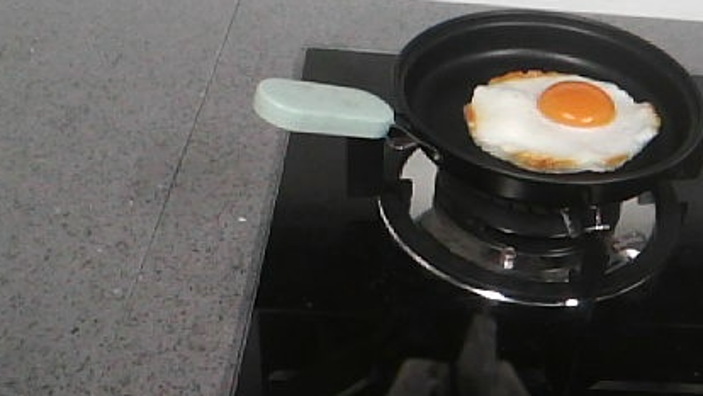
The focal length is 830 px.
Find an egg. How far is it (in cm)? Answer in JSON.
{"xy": [537, 119], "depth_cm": 43.4}
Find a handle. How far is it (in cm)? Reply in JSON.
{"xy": [296, 106], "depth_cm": 34.9}
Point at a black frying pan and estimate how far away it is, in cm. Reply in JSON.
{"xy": [454, 56], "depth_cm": 47.9}
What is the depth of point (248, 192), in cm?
48.2
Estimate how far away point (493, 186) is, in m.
0.388
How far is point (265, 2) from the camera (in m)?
0.657
